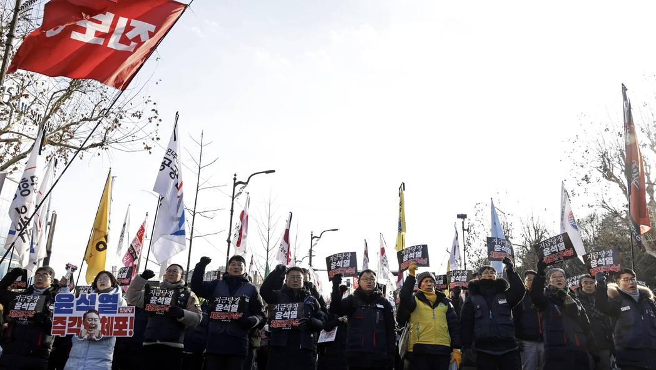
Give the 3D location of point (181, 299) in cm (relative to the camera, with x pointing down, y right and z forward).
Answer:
(156, -201, 749)

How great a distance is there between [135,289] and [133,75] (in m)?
3.03

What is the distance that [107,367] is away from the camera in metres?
6.80

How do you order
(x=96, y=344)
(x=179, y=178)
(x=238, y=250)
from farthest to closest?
(x=238, y=250) > (x=179, y=178) > (x=96, y=344)

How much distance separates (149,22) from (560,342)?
7.24 metres

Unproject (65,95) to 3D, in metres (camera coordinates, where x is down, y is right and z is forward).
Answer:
(-2.58, -7.60, 15.83)

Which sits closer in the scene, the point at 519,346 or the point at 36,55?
the point at 36,55

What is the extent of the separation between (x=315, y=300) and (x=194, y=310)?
5.59ft

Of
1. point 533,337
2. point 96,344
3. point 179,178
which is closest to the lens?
point 96,344

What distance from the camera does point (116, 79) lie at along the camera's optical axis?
7.78 metres

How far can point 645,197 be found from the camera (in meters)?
13.3

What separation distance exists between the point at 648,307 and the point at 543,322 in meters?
1.44

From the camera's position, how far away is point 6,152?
16844 mm

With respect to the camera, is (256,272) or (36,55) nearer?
(36,55)

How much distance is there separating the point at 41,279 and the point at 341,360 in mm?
5815

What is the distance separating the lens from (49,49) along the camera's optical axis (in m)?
7.69

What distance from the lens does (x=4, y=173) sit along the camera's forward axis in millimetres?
15944

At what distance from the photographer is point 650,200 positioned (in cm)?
2652

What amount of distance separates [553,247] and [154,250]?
745cm

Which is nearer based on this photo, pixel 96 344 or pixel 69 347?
pixel 96 344

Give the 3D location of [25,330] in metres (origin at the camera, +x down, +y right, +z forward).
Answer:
(1.81, -3.76, 6.76)

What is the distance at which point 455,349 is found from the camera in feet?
26.2

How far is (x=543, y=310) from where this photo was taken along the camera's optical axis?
7.81 metres
